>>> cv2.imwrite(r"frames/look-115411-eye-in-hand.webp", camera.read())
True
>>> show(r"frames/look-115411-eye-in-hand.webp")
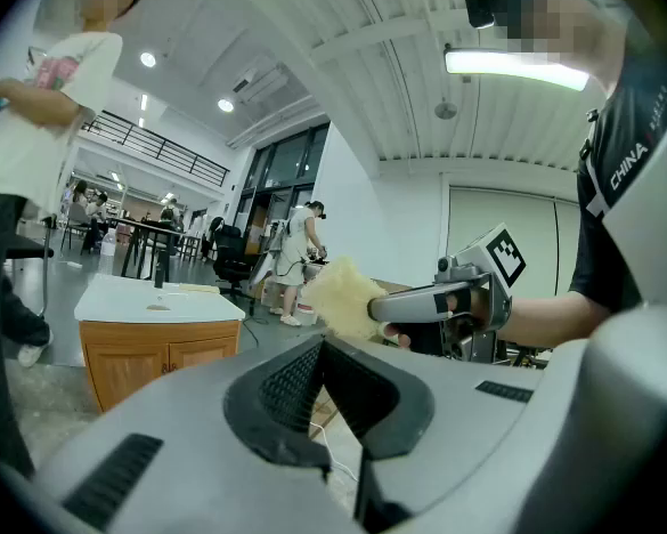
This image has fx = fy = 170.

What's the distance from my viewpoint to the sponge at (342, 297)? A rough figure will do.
Close to 18 cm.
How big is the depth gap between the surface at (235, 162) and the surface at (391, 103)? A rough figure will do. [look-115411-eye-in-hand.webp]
373 cm more distance.
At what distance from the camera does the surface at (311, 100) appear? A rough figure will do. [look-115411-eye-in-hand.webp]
It's roughly 313 cm from the lens.
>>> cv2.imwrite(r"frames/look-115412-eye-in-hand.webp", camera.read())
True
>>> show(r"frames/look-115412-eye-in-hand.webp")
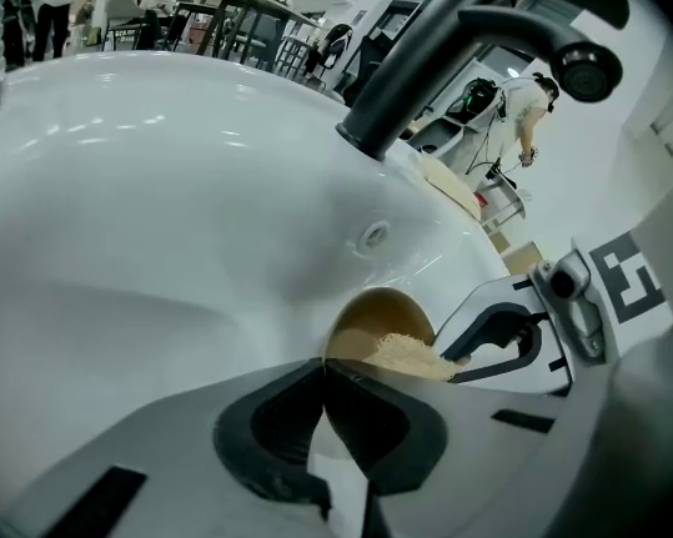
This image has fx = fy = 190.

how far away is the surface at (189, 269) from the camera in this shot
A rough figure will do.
Depth: 8 cm.
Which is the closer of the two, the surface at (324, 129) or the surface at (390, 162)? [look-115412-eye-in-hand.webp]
The surface at (324, 129) sits closer.
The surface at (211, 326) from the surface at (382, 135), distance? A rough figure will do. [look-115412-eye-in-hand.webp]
I'd say 17 cm.
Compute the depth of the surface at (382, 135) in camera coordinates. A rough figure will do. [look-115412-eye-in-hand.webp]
Somewhere near 11 cm.
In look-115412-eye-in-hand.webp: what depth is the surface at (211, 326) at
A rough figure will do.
Roughly 10 cm.
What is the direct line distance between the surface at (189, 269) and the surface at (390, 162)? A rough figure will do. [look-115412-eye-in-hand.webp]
16 cm
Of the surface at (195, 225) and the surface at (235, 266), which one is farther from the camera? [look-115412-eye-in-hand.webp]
the surface at (235, 266)
